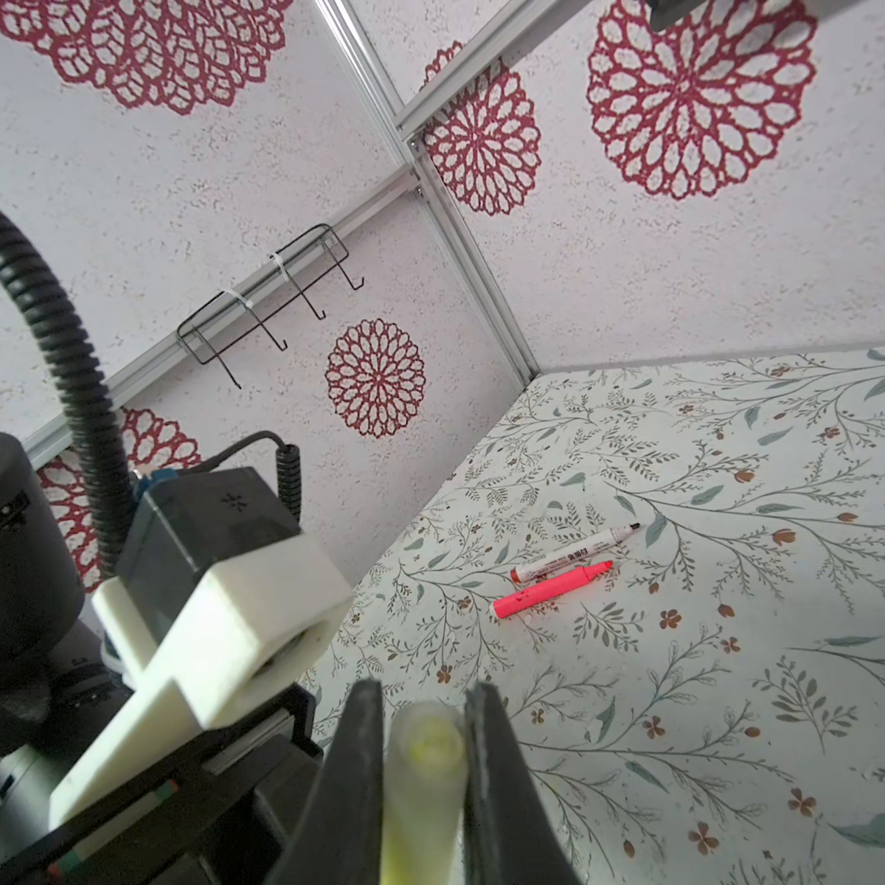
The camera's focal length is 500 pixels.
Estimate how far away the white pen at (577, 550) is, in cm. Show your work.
Real size: about 13.0 cm
Edges: (512, 579), (639, 525)
Size in pixels = sqrt((639 - 512)^2 + (579 - 525)^2) = 138 px
Distance = focal length * real size / size in pixels = 500 * 13.0 / 138 = 47.1 cm
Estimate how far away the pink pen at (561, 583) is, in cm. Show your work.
Real size: about 11.8 cm
Edges: (494, 611), (613, 563)
Size in pixels = sqrt((613 - 494)^2 + (611 - 563)^2) = 128 px
Distance = focal length * real size / size in pixels = 500 * 11.8 / 128 = 46.1 cm
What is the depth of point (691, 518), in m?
0.44
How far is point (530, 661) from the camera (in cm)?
42.4
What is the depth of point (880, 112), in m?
0.40
